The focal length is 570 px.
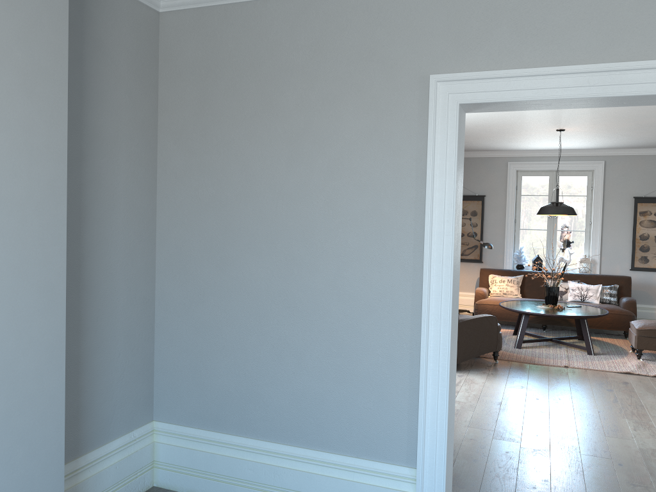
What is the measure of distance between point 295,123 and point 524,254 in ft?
24.2

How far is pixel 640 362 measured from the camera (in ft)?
20.7

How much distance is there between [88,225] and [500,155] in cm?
790

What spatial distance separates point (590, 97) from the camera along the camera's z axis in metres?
2.38

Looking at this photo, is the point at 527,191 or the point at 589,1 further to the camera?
the point at 527,191

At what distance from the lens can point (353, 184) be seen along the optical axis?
2.78 m

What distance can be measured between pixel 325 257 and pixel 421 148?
2.32 feet

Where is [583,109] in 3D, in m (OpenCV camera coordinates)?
(2.63, -1.37, 5.86)

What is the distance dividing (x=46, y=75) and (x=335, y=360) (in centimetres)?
178

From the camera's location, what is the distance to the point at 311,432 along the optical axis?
2896 mm

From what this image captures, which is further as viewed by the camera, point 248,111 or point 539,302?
point 539,302

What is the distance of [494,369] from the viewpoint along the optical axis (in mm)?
5990

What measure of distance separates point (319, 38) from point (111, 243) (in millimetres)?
1470

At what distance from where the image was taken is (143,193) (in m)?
3.09

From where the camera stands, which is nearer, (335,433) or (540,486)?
(335,433)

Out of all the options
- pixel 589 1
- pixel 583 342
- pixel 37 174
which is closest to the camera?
pixel 37 174

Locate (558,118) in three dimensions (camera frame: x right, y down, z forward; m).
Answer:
(2.61, -1.40, 6.42)

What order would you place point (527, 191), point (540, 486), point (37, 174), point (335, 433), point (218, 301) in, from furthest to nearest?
1. point (527, 191)
2. point (540, 486)
3. point (218, 301)
4. point (335, 433)
5. point (37, 174)

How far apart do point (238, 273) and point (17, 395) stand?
4.01ft

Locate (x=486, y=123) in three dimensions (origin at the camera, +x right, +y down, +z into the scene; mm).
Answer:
(1906, -1431, 6830)

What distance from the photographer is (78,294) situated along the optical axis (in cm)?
269

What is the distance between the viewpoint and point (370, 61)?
2.73 meters

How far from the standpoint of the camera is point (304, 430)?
291 cm
